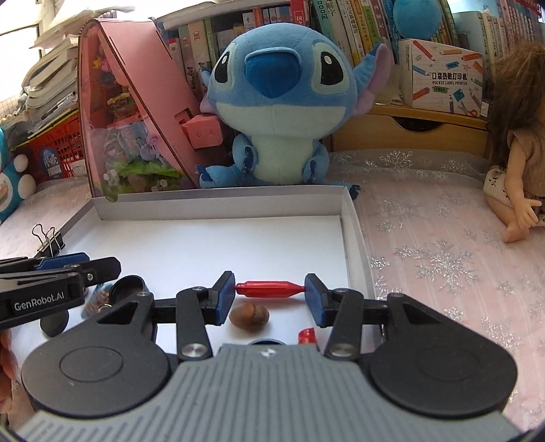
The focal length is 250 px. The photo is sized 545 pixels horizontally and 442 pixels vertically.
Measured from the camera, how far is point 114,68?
0.195 meters

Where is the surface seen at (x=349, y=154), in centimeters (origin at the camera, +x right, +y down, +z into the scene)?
(10.2, -7.8, 30.6)

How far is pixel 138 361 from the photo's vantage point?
0.047 m

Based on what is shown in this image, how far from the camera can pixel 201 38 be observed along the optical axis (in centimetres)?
29.6

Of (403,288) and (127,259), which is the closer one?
(403,288)

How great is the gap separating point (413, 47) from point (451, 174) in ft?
0.570

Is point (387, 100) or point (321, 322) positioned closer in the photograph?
point (321, 322)

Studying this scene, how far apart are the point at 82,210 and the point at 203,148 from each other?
0.170 metres

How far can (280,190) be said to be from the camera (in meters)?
0.231

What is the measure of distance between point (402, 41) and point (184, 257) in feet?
1.256

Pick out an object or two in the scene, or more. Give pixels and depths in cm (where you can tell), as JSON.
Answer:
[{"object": "Stitch plush", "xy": [279, 102], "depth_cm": 19.7}, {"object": "doll", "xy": [514, 164]}, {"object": "hazelnut", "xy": [248, 317], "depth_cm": 14.8}, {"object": "black cap", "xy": [128, 288], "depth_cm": 17.5}]

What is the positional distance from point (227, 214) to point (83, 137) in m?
0.220

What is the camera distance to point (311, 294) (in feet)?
0.375

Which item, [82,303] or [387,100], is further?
[387,100]

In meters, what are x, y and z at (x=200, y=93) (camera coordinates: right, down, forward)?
(-0.095, -0.169, 0.312)

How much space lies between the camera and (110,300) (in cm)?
16.2

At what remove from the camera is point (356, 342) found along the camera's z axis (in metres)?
0.059

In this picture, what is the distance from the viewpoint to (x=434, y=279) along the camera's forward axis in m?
0.164
